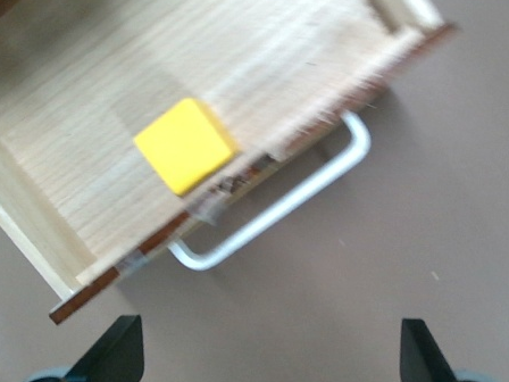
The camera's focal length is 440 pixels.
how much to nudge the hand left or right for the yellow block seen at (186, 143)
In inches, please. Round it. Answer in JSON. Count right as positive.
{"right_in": -3}
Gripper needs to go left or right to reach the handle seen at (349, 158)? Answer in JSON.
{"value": "right"}
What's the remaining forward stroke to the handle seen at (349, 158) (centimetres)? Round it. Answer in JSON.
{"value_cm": 16}
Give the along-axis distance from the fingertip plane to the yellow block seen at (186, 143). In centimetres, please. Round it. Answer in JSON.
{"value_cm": 14}
